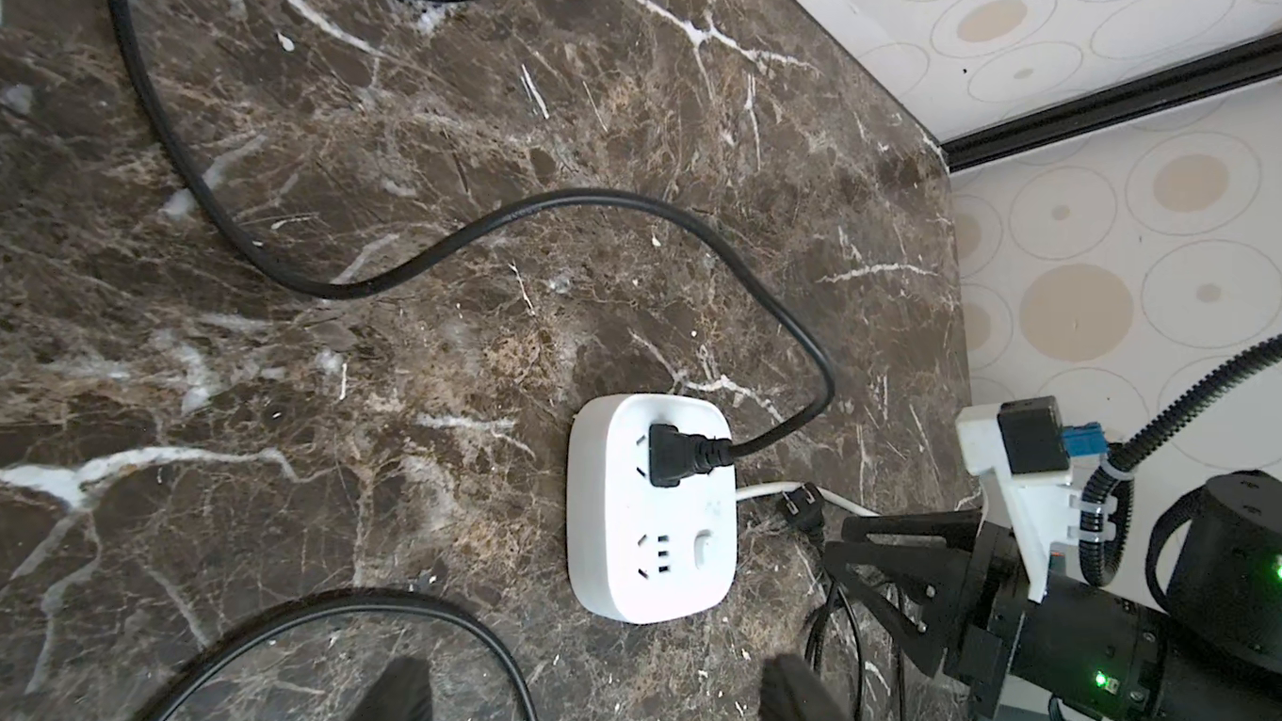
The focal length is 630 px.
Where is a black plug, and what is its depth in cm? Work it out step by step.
Position in the image: (684, 454)
Endpoints: (648, 455), (729, 455)
Size in the image = 729 − 648 = 81 px
Physical size ≈ 3.9 cm
Distance = focal length × physical size / size in the image = 630 × 3.9 / 81 = 30.3 cm
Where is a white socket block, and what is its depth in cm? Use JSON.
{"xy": [652, 539], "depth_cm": 29.0}
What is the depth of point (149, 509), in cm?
18.8
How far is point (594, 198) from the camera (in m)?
0.282
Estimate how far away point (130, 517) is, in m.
0.185
